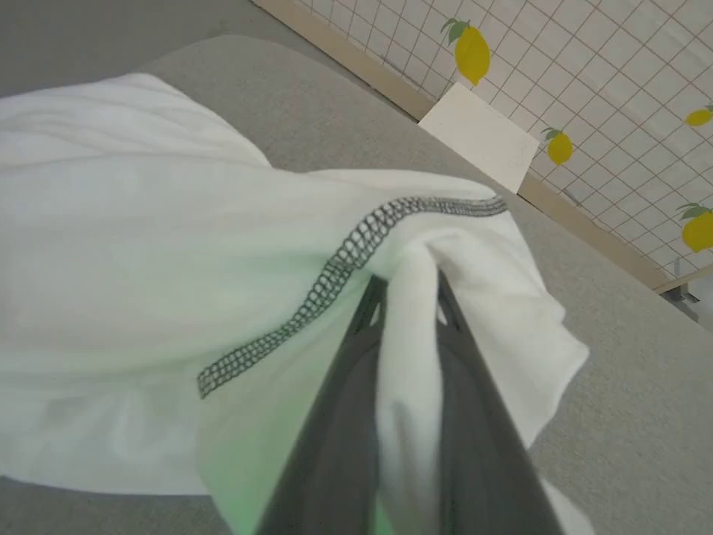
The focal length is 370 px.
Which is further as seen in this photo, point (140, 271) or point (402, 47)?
point (402, 47)

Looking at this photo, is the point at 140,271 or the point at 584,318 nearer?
the point at 140,271

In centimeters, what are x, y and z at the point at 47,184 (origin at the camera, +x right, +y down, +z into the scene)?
(-13.9, -3.7, 17.1)

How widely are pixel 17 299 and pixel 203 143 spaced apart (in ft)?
0.389

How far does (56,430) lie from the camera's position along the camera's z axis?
153 millimetres

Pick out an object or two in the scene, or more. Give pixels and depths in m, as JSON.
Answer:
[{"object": "white garment", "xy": [106, 245], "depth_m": 0.166}, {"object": "pale flat board", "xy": [480, 134], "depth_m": 0.674}]

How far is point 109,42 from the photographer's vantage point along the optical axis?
0.726 m

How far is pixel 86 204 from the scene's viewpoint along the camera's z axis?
17.4 cm

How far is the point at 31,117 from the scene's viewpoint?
0.680 feet

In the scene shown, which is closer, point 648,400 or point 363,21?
point 648,400

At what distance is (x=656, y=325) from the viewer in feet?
0.885

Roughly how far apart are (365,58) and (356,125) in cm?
63.0

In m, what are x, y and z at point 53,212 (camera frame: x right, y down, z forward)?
(-0.135, -0.025, 0.171)

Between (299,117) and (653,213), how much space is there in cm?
77.4

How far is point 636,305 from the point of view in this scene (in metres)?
0.275

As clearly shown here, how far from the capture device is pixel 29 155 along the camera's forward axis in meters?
0.187

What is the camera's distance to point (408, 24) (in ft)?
2.274

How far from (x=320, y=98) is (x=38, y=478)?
279mm
